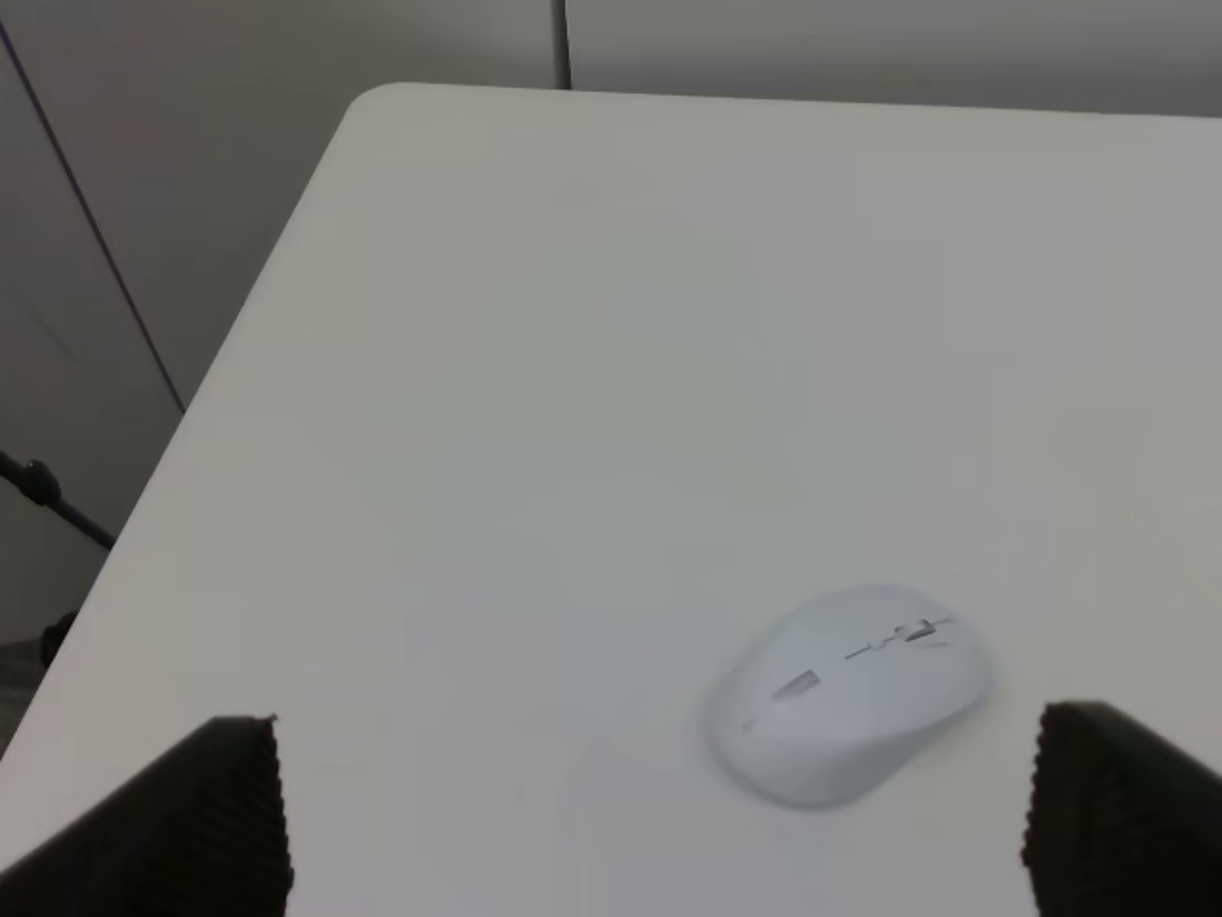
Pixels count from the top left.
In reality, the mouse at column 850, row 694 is sixty-five millimetres wide.
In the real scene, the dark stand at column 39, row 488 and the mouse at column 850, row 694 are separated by six hundred eighty-four millimetres, point to point.
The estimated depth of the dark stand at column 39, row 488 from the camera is eight hundred sixty millimetres.
